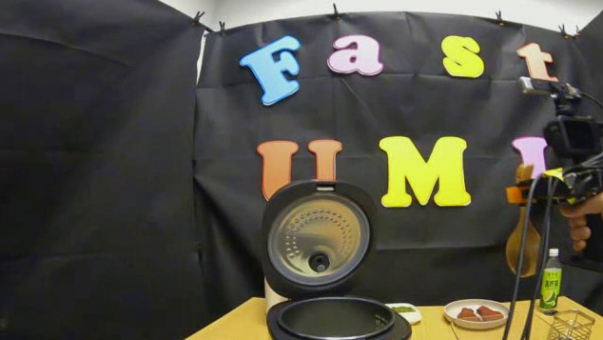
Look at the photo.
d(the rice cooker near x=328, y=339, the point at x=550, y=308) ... 0.700 m
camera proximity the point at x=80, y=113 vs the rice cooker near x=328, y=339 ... the rice cooker near x=328, y=339
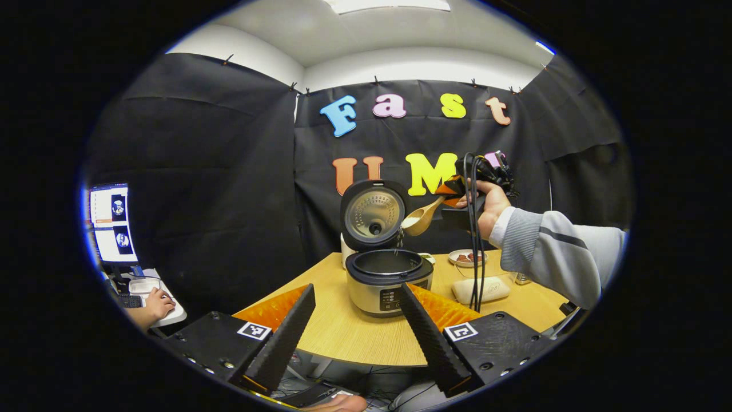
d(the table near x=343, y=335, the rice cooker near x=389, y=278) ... 0.191 m
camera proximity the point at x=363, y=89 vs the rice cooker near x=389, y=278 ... the rice cooker near x=389, y=278
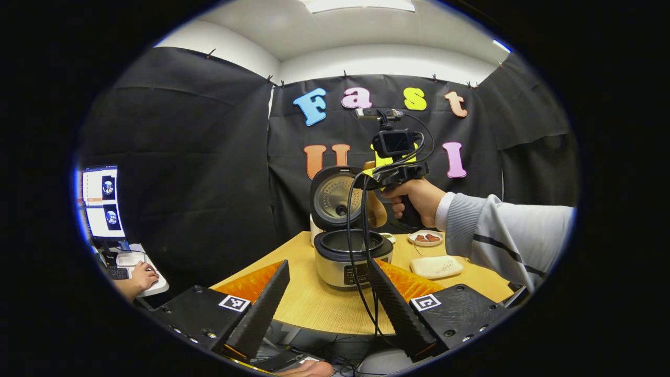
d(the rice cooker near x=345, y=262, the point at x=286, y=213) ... 0.841 m
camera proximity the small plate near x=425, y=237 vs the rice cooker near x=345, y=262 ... the rice cooker
